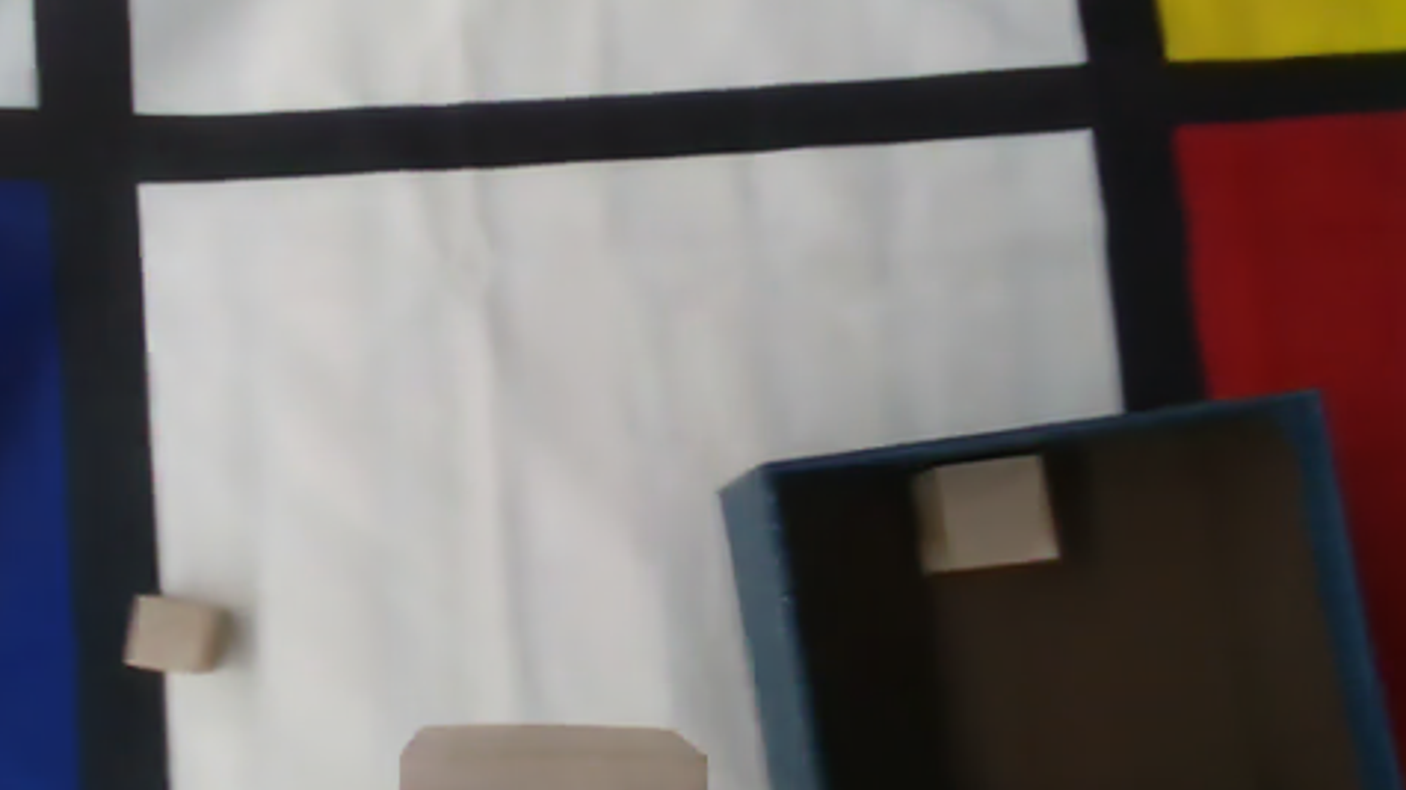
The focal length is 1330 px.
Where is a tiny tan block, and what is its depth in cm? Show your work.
Pixel: (984, 501)
Edges: (920, 521), (1050, 506)
Apparent size = √((1050 − 920)² + (521 − 506)²) = 131 px
Physical size ≈ 3.5 cm
Distance from the camera = focal length × physical size ÷ apparent size = 1330 × 3.5 ÷ 131 = 35.5 cm
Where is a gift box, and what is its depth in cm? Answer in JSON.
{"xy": [1070, 693], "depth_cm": 40.0}
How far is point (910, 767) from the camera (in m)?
0.40
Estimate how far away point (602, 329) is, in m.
0.41
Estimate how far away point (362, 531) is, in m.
0.40
